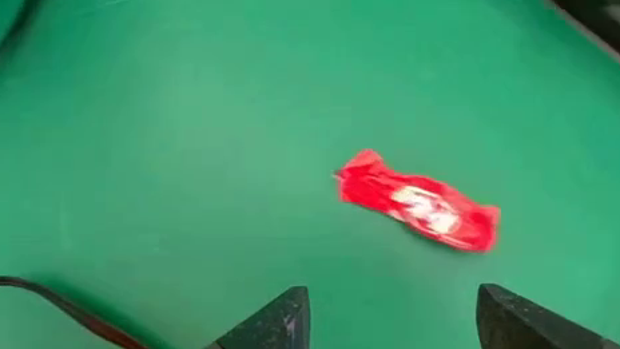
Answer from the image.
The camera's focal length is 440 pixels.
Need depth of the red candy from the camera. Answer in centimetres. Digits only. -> 21.9
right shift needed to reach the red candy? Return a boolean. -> True
